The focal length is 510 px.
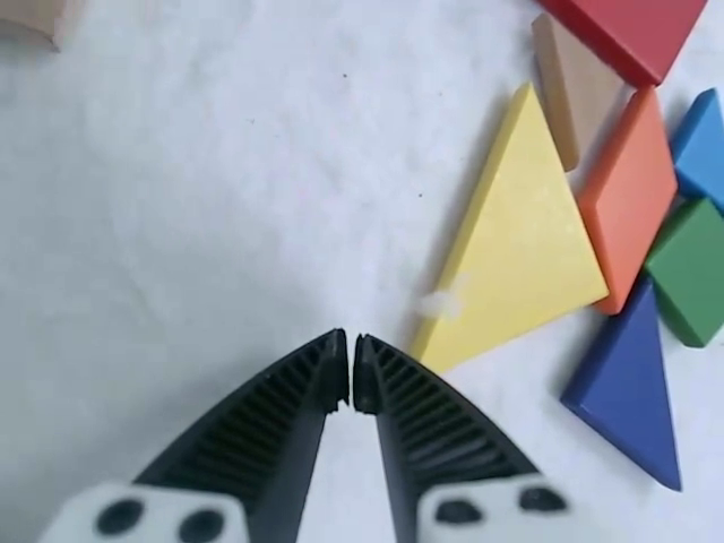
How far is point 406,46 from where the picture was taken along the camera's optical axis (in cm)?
16.2

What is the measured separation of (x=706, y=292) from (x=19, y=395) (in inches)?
8.57

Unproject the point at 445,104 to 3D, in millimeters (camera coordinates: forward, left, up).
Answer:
(164, -28, 51)

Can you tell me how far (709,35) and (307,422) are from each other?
207 mm

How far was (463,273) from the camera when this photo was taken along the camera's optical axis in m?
0.157

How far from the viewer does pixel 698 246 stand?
0.610 feet

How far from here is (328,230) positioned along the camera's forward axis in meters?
0.151

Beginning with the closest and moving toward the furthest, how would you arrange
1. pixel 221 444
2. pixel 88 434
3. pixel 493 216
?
pixel 221 444, pixel 88 434, pixel 493 216

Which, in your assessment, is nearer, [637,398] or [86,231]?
[86,231]

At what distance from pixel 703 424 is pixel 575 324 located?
0.211ft

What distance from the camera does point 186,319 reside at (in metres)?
0.136

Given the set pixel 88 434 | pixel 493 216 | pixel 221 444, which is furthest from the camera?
pixel 493 216

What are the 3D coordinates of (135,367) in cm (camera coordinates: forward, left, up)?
(13.2, 5.6, -2.6)

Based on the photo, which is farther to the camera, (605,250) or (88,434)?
(605,250)

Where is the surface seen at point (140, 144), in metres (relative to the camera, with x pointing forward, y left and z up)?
(0.137, 0.057, 0.032)

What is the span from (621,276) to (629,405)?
0.042 m

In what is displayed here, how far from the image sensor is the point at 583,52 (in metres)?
0.172

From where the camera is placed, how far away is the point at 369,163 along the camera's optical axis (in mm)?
155

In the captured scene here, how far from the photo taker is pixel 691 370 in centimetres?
18.8

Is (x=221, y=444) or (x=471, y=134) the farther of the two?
(x=471, y=134)

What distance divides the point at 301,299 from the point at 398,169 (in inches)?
1.97

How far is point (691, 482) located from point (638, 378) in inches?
1.90

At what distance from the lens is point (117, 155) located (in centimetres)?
13.5
